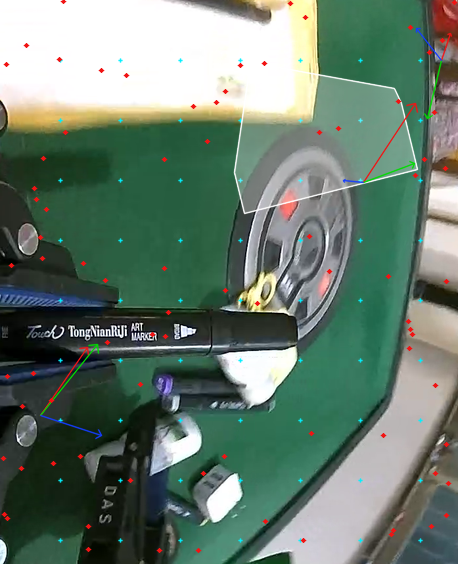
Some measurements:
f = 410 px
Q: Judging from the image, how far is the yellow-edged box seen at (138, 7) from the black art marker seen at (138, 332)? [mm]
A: 190 millimetres.
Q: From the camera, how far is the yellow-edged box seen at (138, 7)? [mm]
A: 187 millimetres.
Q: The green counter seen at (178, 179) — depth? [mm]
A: 257 millimetres.
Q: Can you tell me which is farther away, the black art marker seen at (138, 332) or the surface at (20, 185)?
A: The surface at (20, 185).
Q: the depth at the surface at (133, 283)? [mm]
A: 250 millimetres.
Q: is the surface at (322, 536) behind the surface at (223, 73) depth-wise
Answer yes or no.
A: Yes.
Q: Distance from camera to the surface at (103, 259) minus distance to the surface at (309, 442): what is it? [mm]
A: -318 millimetres.
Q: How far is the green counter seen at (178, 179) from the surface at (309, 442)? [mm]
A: 442 millimetres.
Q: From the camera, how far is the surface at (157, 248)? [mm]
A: 258 millimetres.
